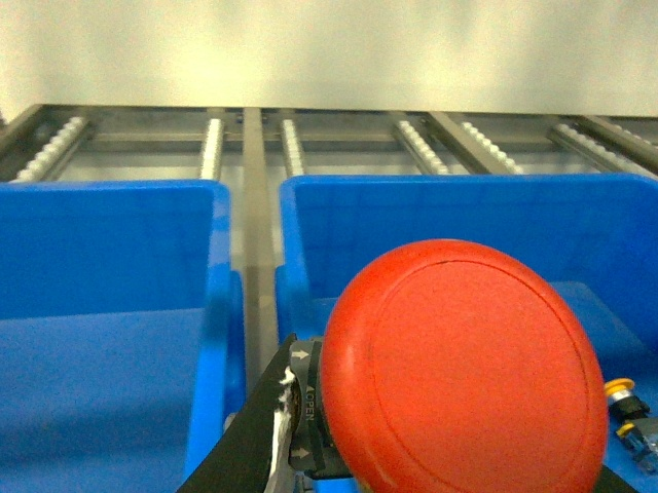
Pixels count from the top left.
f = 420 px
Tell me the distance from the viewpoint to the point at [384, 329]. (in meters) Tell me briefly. The distance from the camera to the point at [384, 329] is 0.065 m.
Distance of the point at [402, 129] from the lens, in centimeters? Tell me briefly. The camera is separated from the point at [402, 129] by 100.6 cm.
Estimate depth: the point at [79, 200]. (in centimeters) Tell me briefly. The distance between the lens and the point at [79, 200] is 35.9 cm.
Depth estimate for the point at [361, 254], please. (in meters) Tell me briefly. The camera is separated from the point at [361, 254] by 0.452 m.
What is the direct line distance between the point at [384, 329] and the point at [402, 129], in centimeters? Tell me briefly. The distance separating the point at [384, 329] and the point at [402, 129] is roughly 100.5 cm.
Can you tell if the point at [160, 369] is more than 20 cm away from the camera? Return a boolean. True
